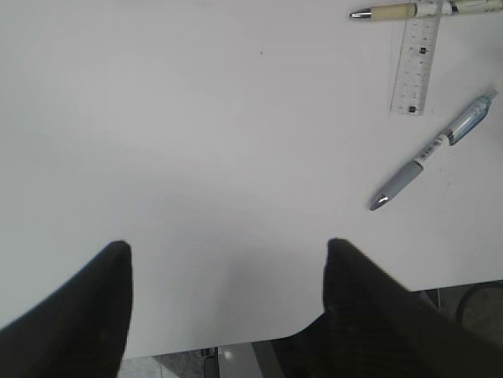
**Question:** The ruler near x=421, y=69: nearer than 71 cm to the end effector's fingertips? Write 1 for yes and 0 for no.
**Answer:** 1

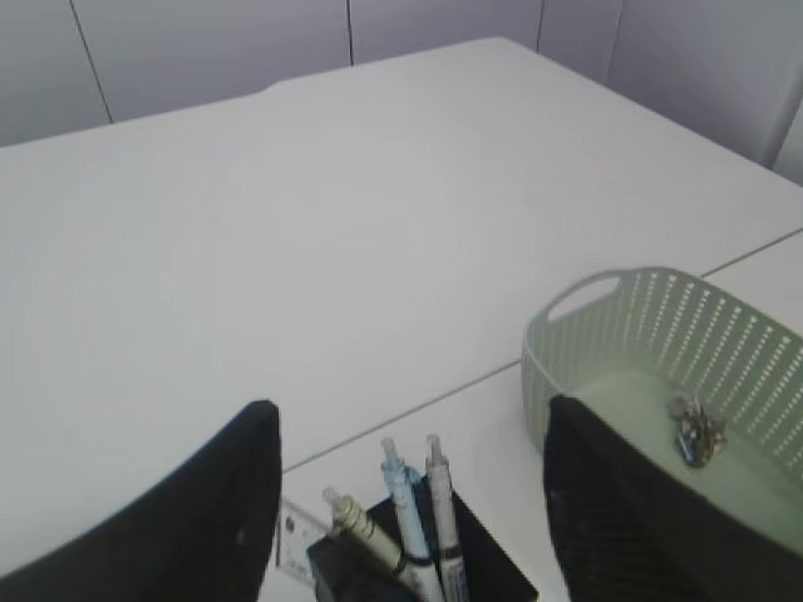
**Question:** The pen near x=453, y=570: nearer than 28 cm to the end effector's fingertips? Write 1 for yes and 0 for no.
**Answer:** 1

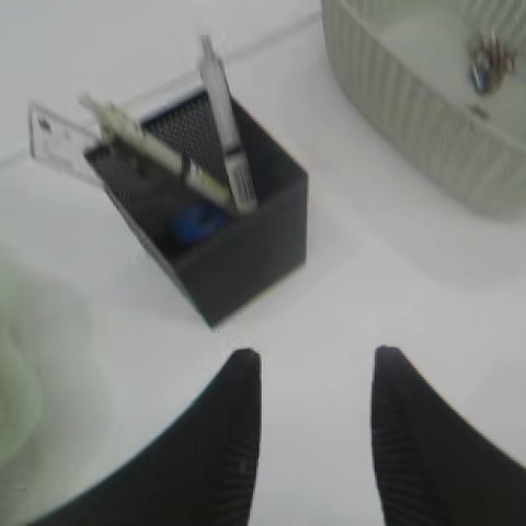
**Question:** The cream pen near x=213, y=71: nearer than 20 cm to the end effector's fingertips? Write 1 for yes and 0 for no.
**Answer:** 1

